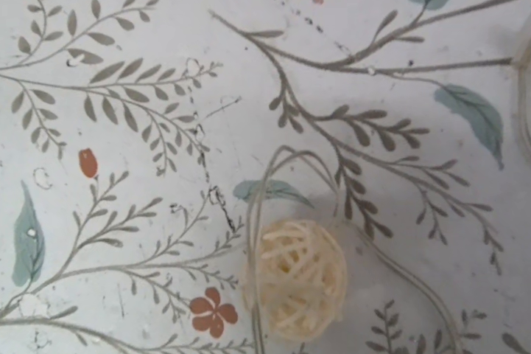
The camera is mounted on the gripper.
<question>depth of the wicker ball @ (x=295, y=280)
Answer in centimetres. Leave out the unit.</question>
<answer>14.5</answer>
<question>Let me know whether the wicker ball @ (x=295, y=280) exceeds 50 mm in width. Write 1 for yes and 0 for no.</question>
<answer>0</answer>
